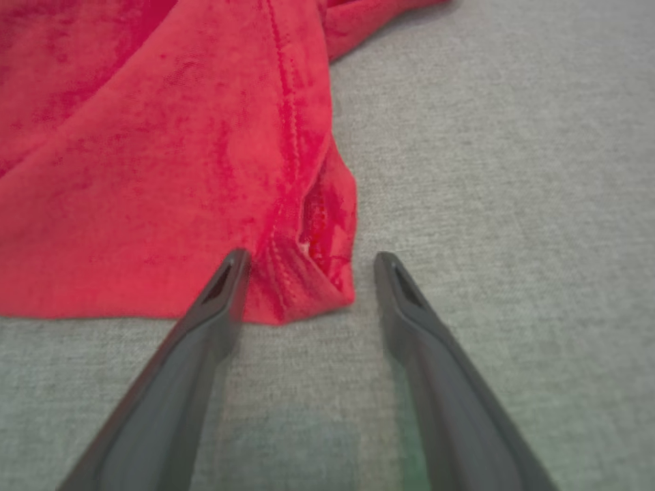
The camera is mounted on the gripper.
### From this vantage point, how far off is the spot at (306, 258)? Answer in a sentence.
The spot at (306, 258) sits about 9.2 centimetres away.

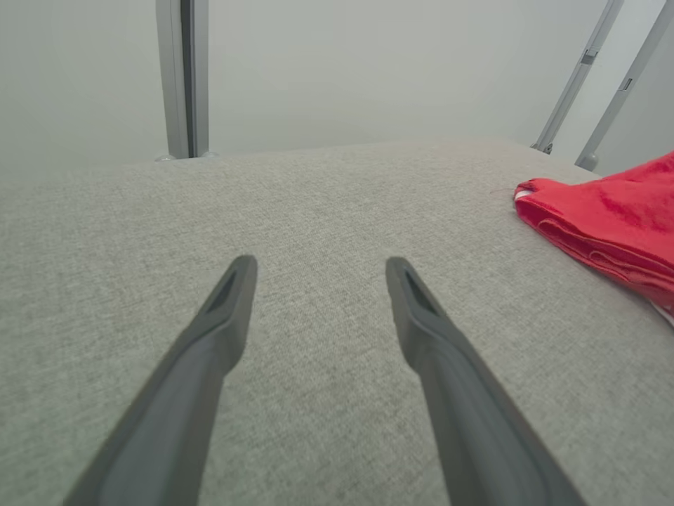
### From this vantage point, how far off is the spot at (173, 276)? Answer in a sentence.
The spot at (173, 276) sits about 15.2 centimetres away.

